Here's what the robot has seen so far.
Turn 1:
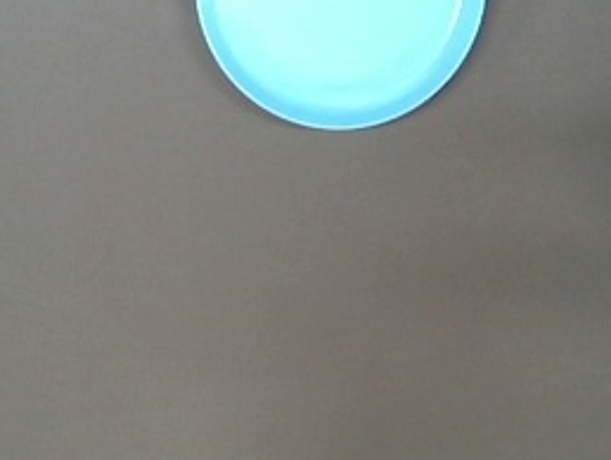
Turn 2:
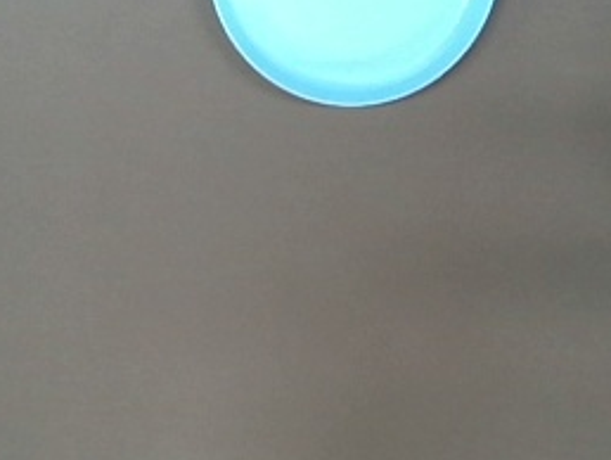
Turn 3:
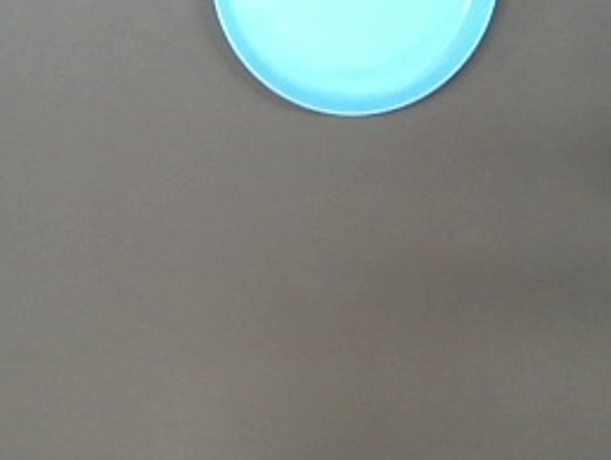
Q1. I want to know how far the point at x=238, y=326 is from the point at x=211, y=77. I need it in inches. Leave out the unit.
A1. 7

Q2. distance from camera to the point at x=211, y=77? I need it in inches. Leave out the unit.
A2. 25

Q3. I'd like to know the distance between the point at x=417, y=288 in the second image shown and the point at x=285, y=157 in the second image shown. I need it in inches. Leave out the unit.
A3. 5

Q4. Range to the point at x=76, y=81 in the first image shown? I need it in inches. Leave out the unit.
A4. 24

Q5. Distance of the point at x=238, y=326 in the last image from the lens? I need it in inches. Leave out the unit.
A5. 26

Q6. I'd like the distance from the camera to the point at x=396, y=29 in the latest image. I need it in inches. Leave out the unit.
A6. 24

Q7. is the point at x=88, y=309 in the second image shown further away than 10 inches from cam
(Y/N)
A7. Y

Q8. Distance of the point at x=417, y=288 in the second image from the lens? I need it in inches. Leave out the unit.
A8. 26

